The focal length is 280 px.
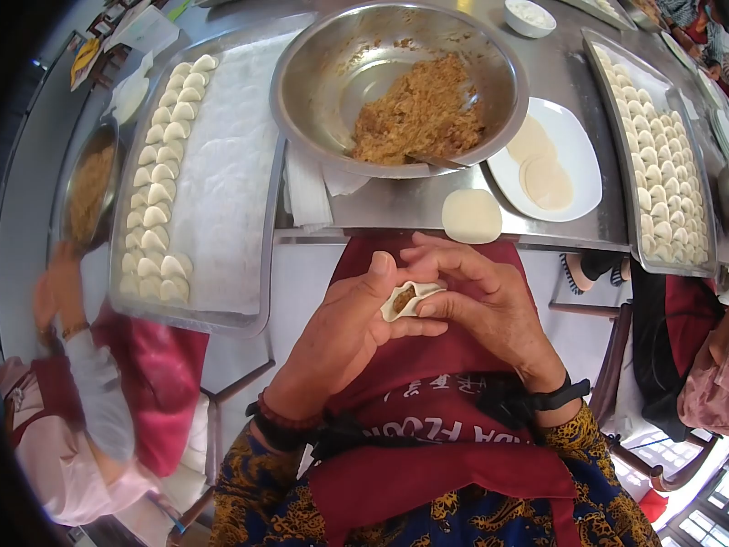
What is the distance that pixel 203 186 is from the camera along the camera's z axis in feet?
1.140

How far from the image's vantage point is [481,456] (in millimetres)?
181

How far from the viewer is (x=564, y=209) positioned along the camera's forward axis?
27.9 centimetres

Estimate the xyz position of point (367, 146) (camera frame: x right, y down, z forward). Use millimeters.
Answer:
(0, -132, 273)

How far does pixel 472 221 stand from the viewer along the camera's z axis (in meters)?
0.306

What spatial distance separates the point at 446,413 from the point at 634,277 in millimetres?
618

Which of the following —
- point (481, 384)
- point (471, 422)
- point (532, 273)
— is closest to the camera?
point (471, 422)

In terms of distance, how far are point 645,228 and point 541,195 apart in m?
0.216

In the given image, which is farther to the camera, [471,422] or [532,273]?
[532,273]

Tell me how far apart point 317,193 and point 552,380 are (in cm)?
31.3

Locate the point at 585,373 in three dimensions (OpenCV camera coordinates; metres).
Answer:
(0.946, 0.445, 0.881)

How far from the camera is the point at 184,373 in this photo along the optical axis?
45.2cm

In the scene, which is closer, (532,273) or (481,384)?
(481,384)

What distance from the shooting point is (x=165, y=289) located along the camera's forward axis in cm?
32.2

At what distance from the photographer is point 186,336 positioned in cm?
46.6

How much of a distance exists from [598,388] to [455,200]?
25.69 inches

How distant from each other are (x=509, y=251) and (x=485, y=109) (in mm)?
234

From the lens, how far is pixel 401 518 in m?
0.150

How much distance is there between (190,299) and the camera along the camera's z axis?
339 mm

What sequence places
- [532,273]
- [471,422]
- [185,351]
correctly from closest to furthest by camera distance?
[471,422]
[185,351]
[532,273]

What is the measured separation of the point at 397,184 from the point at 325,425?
365mm

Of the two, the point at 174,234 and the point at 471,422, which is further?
the point at 174,234

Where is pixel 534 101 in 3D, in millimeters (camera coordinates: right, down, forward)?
(232, -249, 287)
